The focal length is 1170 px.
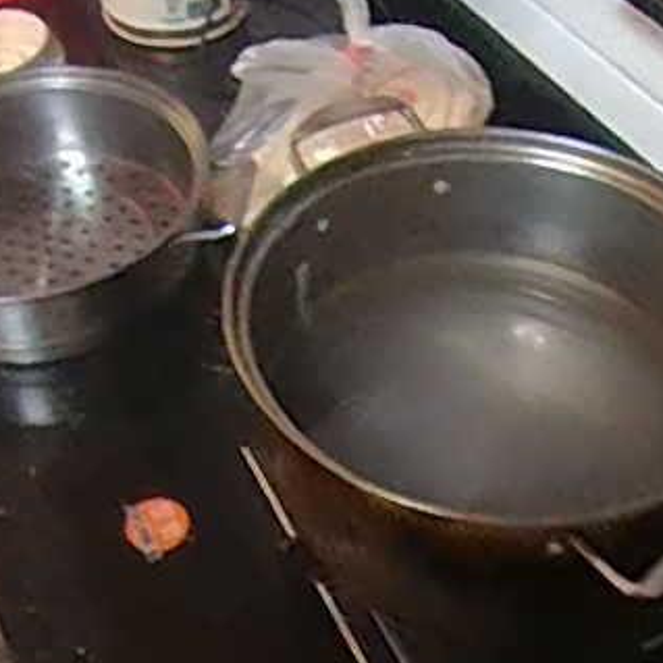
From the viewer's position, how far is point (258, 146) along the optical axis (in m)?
0.916

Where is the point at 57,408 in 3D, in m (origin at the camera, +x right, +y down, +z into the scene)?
(-0.217, 0.061, 0.919)

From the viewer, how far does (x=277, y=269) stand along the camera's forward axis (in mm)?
676

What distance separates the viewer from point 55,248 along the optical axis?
936 mm

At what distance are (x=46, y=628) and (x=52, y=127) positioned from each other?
430 mm

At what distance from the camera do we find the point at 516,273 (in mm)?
726

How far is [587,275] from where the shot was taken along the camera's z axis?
2.411ft

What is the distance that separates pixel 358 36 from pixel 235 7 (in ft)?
0.747

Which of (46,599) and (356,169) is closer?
(356,169)

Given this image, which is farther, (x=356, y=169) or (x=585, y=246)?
(x=585, y=246)

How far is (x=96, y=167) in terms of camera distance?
990 mm

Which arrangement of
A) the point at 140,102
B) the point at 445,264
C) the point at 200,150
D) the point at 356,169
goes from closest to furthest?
the point at 356,169 → the point at 445,264 → the point at 200,150 → the point at 140,102

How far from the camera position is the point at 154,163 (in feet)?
3.248

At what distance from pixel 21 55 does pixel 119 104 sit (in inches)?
6.21

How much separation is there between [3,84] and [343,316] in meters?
0.421

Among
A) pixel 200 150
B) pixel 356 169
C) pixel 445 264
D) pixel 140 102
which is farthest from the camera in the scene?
pixel 140 102

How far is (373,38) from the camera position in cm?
92.9

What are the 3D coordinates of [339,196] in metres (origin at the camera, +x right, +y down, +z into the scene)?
(0.005, -0.077, 0.661)

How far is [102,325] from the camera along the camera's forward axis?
86.4 centimetres

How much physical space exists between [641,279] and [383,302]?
166mm

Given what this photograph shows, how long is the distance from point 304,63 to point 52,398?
1.066ft

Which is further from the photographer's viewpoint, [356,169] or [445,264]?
[445,264]

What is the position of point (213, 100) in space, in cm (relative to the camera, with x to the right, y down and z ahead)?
(-12.0, -23.5, 117.4)
